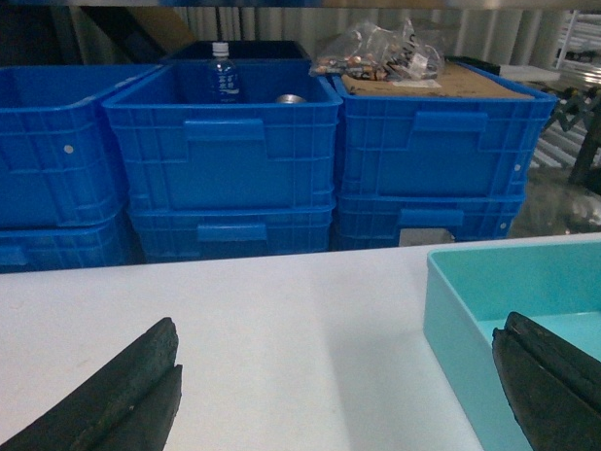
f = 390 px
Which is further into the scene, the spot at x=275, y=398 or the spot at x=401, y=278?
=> the spot at x=401, y=278
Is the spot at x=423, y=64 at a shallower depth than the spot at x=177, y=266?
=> no
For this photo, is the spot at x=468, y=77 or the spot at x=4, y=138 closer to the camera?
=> the spot at x=4, y=138
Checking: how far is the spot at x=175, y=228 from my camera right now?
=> about 600 mm
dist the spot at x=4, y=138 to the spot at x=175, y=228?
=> about 233 mm
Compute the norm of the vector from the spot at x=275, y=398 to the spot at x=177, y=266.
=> about 263 mm
